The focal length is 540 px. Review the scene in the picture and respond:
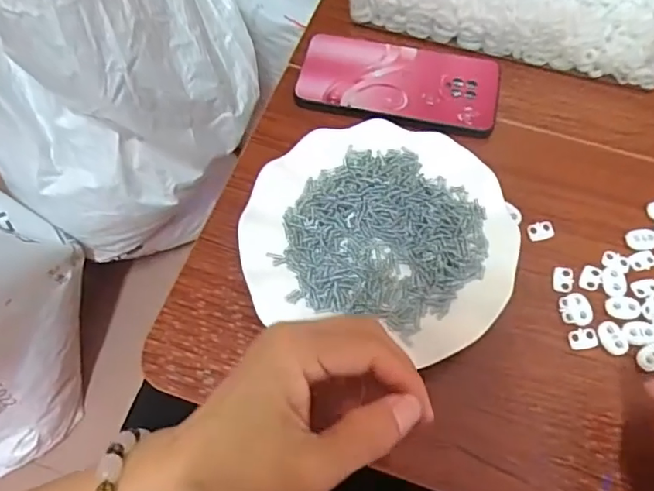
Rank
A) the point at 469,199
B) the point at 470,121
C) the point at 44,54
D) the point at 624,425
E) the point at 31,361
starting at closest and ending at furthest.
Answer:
the point at 624,425, the point at 469,199, the point at 470,121, the point at 44,54, the point at 31,361

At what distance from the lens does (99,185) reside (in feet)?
2.285

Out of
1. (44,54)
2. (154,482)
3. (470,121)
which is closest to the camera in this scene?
(154,482)

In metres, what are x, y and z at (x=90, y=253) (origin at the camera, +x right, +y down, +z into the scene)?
(-0.352, 0.012, 0.803)

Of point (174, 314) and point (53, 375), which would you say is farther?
point (53, 375)

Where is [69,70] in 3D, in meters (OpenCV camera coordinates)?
(-0.271, -0.185, 0.568)

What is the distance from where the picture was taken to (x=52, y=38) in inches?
21.47

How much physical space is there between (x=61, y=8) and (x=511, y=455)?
1.878ft

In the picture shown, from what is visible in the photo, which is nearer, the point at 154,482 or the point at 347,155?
the point at 154,482

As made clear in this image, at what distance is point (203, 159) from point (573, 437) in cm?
58.4

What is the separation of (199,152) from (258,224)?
0.401m

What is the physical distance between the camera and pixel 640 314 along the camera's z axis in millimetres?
360

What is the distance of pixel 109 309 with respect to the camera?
2.962ft

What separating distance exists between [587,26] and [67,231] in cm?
68.5

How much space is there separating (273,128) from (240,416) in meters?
0.265

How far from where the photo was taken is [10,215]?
2.407ft

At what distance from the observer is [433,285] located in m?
0.362

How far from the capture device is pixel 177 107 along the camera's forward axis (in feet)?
2.211

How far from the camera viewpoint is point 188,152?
0.729 m

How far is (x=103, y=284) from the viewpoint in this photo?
85.7 cm

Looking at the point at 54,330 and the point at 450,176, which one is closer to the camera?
the point at 450,176

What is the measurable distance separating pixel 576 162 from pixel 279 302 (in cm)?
26.0

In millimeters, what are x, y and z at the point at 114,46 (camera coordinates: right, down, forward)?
(-231, -217, 586)
